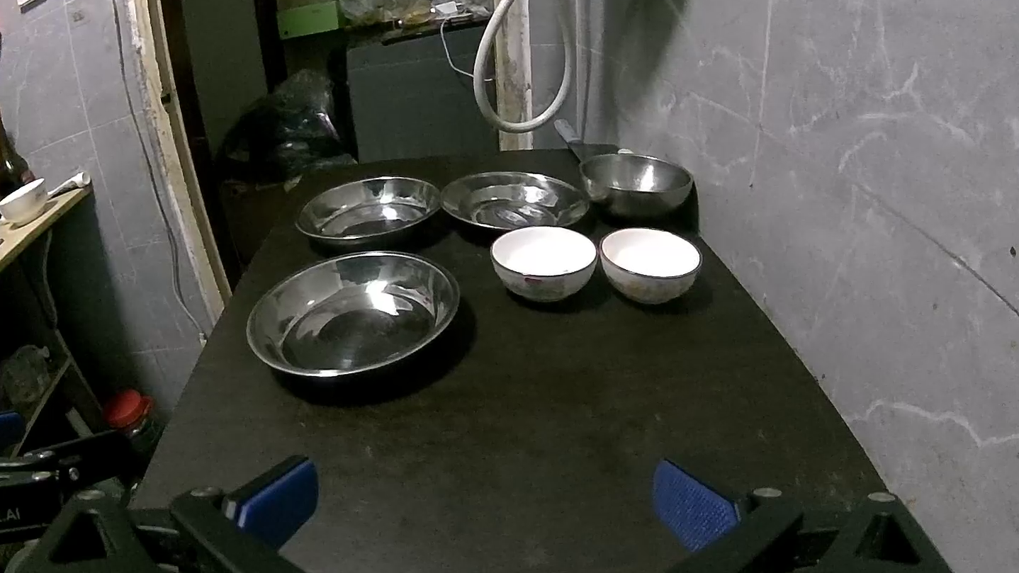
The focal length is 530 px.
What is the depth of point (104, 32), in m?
0.731
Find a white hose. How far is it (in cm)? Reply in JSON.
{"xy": [548, 115], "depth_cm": 89.4}
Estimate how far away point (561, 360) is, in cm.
37.8
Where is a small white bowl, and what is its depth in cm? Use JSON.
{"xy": [540, 278], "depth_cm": 40.2}
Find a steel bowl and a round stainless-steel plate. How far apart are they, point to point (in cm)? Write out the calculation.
Steel bowl: pixel (358, 313), depth ≈ 42.5 cm
Round stainless-steel plate: pixel (504, 201), depth ≈ 59.6 cm
Difference in the image plane ≈ 18.6 cm
Depth difference = 59.6 - 42.5 = 17.1 cm
Total distance = sqrt(difference in the image plane^2 + depth difference^2) = sqrt(18.6^2 + 17.1^2) = 25.3 cm
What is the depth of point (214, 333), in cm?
42.5
